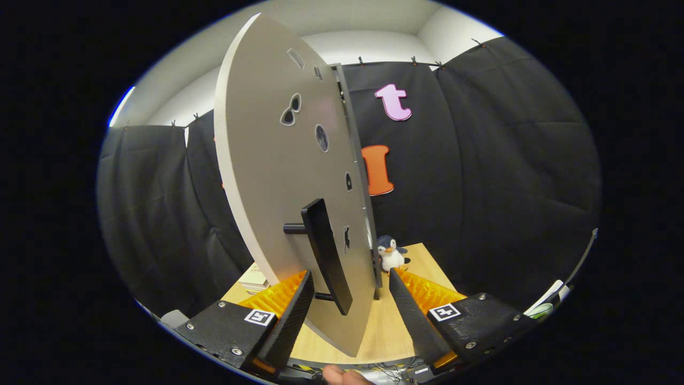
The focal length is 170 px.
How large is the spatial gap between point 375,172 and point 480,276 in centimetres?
110.7

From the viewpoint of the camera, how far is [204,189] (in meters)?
0.92

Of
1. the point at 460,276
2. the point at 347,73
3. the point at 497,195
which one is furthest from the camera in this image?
the point at 460,276

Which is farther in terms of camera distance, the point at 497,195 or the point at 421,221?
the point at 421,221

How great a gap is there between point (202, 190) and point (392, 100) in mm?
1413

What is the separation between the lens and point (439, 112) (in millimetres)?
830

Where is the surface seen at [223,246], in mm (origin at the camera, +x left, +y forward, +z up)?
(898, 992, -386)

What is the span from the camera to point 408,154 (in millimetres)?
928

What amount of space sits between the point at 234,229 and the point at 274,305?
1.20 metres

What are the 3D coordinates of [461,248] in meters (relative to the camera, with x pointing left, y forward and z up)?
(-0.800, 0.996, -0.396)

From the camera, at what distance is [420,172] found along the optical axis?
0.94 meters

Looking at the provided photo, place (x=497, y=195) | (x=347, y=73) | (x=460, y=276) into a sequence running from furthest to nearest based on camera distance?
(x=460, y=276)
(x=347, y=73)
(x=497, y=195)

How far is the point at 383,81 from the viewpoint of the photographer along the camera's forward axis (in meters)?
0.82

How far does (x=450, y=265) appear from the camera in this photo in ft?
3.47

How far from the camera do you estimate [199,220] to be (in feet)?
2.94

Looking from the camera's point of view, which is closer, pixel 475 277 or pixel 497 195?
pixel 497 195

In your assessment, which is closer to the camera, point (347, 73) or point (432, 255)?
point (347, 73)

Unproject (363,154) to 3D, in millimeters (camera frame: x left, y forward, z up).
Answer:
(-93, 969, 294)

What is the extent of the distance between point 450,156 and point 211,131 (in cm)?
158.7

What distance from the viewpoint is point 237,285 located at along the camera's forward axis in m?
0.73

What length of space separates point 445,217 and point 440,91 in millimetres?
942

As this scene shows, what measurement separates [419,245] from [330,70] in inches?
41.95

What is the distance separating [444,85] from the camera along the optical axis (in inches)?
29.47
